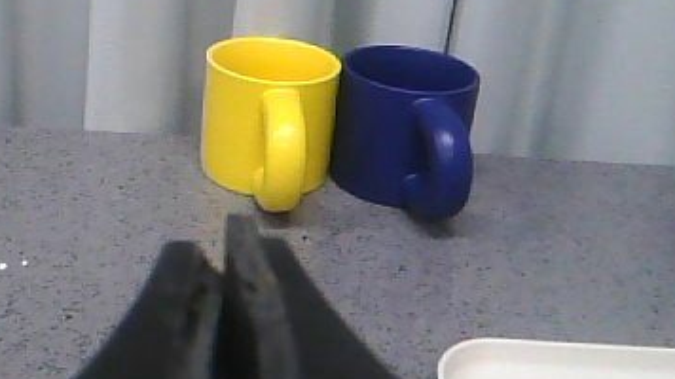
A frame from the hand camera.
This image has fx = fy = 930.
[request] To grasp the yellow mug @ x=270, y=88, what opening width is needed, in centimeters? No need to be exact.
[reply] Best guess: 8 centimeters.
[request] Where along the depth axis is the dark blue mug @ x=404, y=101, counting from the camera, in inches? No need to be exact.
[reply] The dark blue mug @ x=404, y=101 sits about 22 inches away.
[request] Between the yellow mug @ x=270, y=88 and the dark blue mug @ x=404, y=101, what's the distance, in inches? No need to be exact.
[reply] It's about 3 inches.
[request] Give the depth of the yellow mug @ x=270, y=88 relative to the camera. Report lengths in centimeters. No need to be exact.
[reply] 57 centimeters or so.
